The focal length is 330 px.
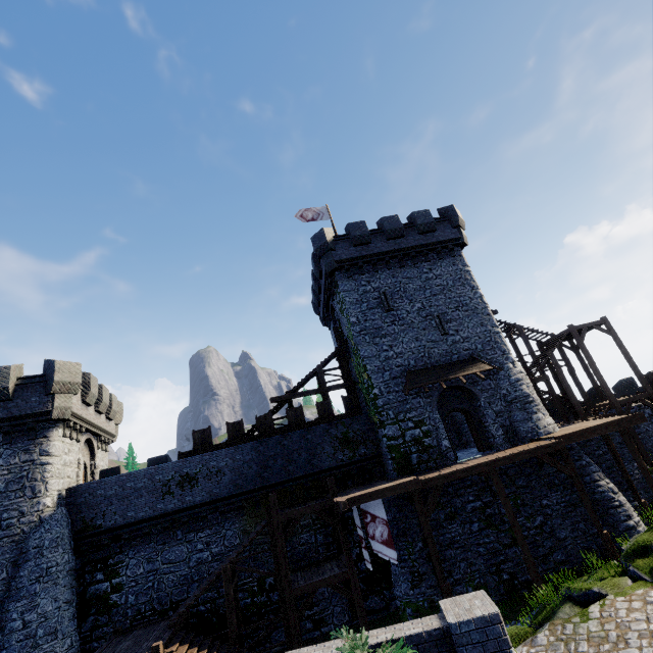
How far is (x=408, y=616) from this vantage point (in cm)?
1494

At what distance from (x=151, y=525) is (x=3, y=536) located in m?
6.24

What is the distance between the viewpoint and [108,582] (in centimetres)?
1691

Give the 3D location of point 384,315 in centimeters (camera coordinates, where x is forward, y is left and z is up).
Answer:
(2209, -390, 72)

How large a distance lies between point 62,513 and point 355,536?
615 inches

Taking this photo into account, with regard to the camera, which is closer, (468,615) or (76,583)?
(468,615)

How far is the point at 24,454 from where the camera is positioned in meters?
16.8

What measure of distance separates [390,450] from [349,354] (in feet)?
24.5

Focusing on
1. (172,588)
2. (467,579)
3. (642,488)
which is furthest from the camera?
(642,488)

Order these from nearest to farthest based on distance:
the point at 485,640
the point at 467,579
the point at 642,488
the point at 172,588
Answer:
the point at 485,640
the point at 467,579
the point at 172,588
the point at 642,488

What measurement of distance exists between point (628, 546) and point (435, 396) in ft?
33.3

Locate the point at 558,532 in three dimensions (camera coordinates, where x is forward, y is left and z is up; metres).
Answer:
(16.64, -11.83, -10.48)

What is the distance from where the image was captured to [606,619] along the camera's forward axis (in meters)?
8.51

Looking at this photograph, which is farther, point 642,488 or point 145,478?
point 642,488

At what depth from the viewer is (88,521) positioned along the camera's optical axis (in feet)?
57.2

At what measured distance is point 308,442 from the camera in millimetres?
20422

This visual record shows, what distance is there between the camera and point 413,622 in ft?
22.1

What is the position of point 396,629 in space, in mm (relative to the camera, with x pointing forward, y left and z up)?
(6676, -1429, -6186)

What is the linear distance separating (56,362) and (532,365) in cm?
3156

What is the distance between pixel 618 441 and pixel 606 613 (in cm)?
1794

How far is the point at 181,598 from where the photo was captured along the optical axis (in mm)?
17000

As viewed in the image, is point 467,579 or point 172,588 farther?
point 172,588

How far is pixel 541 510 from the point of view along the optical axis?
17266 millimetres
